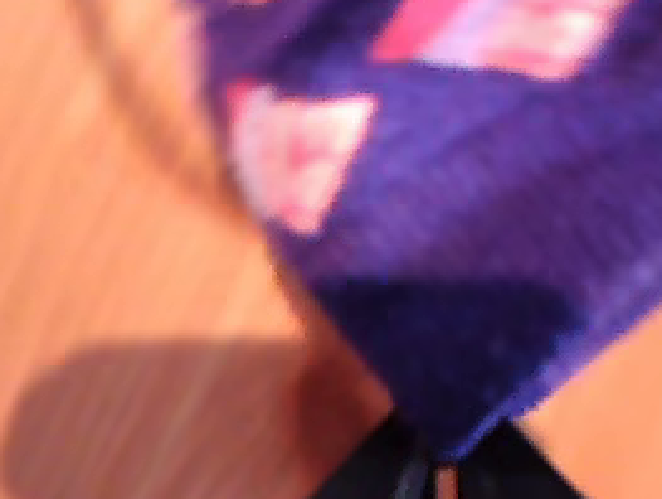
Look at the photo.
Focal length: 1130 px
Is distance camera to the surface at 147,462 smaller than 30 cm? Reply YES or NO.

YES

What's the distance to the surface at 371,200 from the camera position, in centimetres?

11.0 cm

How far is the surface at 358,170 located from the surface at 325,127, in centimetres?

0.5 cm

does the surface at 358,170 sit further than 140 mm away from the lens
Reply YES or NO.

NO

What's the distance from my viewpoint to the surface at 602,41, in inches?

4.1 in

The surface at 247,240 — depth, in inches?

7.9 in

